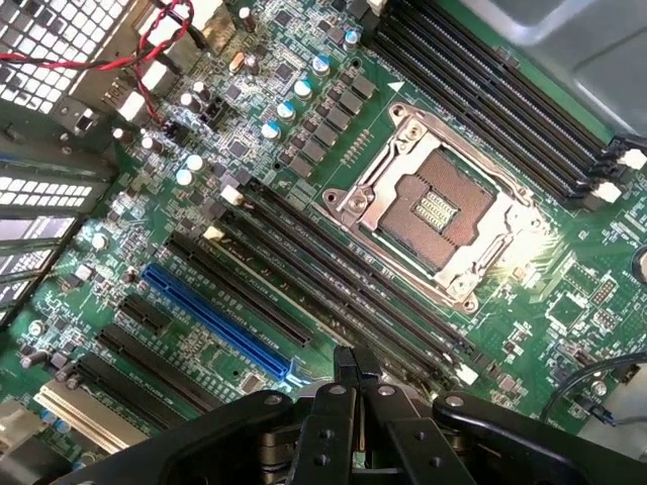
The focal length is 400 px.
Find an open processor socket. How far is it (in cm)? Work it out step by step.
Location: (435, 208)
Endpoints: (373, 160), (499, 259)
Span in the image = √((499 − 373)² + (259 − 160)²) = 160 px
Physical span ≈ 8.4 cm
Distance from the camera = focal length × physical span ÷ span in the image = 400 × 8.4 ÷ 160 = 21.0 cm
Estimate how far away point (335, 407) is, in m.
0.099
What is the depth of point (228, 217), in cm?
19.5
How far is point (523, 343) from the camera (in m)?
0.215
